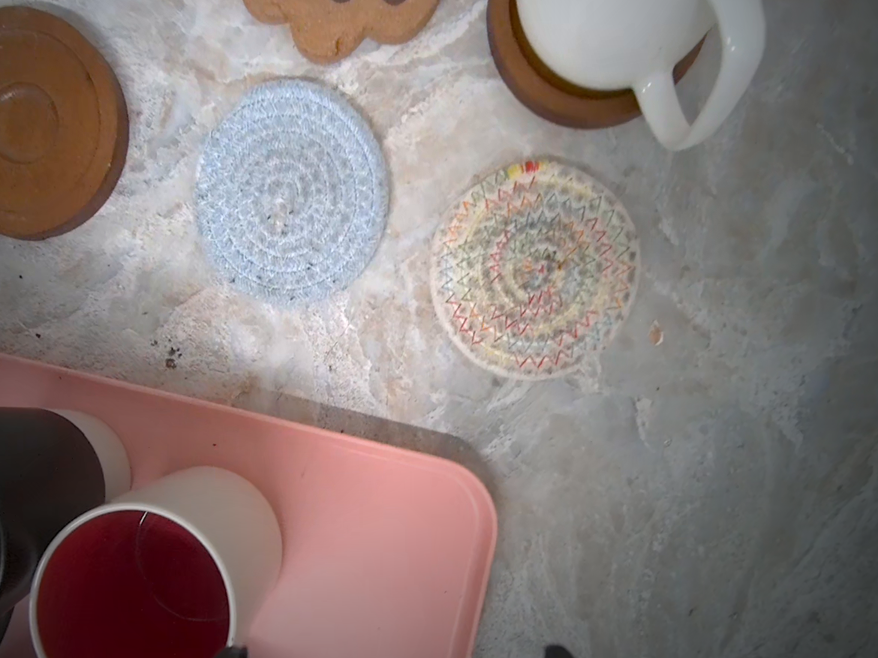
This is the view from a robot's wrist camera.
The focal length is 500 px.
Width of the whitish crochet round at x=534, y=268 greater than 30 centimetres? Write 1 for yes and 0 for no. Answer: 0
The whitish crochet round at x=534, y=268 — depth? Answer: approx. 26.4 centimetres
